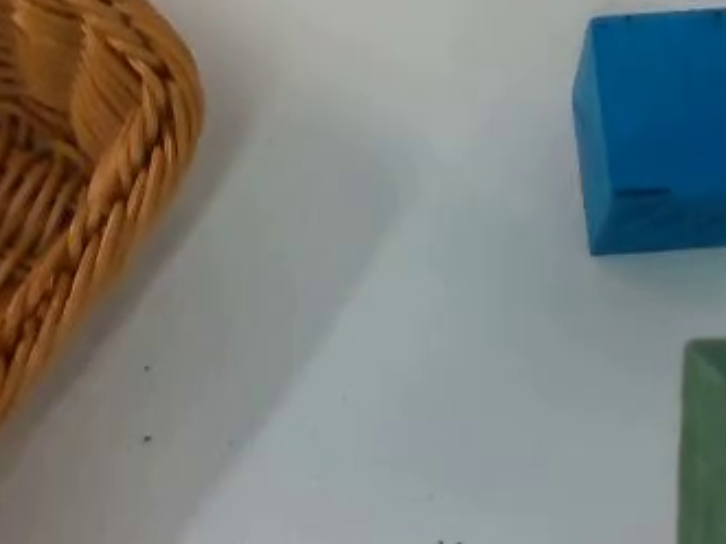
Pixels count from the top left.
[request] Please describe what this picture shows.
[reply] The picture shows part of a brown wicker basket on the left, with a blue block and a partially visible green object on the right, all on a pale surface.
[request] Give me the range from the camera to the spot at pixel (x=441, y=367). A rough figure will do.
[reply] Roughly 14 inches.
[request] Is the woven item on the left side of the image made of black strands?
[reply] No, the strands are golden brown.
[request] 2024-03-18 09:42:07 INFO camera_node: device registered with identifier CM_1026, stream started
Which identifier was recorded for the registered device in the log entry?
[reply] CM_1026
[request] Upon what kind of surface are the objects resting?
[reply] The objects are resting on a plain, whitish surface.
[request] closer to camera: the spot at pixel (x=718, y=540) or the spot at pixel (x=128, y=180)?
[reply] The spot at pixel (x=718, y=540).
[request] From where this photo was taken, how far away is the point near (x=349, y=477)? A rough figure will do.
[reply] Roughly 14 inches.
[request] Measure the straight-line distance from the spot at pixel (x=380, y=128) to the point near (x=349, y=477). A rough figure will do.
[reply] Roughly 4 inches.
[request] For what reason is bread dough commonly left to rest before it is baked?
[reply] Bread dough is left to rest so that the yeast can produce gas and make it rise.
